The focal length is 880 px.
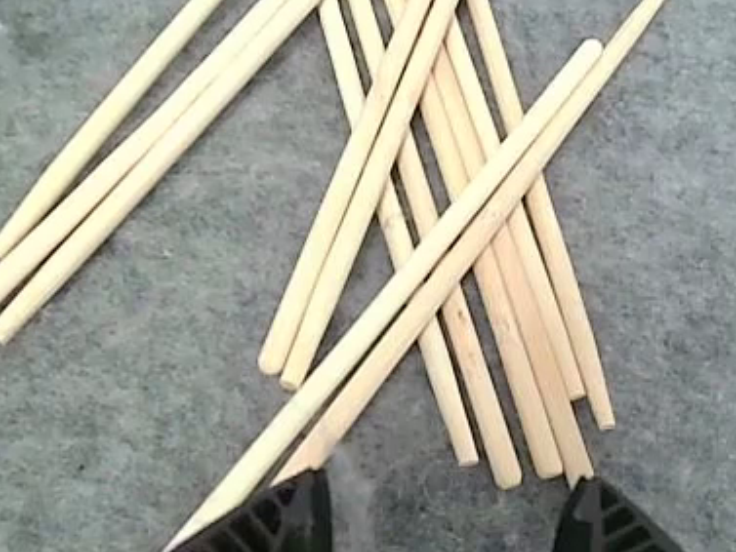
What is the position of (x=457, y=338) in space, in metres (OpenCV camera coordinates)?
(0.019, 0.014, 0.190)

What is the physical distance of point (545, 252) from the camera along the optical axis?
20.6 cm

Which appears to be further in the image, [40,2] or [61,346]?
[40,2]

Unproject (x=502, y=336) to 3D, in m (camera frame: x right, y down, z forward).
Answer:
(0.030, 0.013, 0.193)

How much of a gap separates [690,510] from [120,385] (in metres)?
0.12

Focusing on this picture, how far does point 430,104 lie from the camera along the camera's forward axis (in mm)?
220

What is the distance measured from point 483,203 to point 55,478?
110 millimetres

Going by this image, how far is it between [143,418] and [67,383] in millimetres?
17

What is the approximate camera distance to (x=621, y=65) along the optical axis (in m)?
0.24

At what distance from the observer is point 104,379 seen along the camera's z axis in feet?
0.59

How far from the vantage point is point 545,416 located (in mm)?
184

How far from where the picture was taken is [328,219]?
0.20 meters

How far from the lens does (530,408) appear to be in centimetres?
18.5

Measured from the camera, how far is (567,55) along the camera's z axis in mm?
238

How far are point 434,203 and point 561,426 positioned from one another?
0.06 meters

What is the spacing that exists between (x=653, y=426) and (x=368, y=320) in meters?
0.07

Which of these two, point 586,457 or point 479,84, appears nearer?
point 586,457

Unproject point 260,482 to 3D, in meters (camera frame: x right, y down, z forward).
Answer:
(-0.021, 0.041, 0.172)

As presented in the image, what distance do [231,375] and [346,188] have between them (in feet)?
0.17

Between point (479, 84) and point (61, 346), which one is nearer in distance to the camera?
point (61, 346)

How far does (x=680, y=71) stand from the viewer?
241 mm
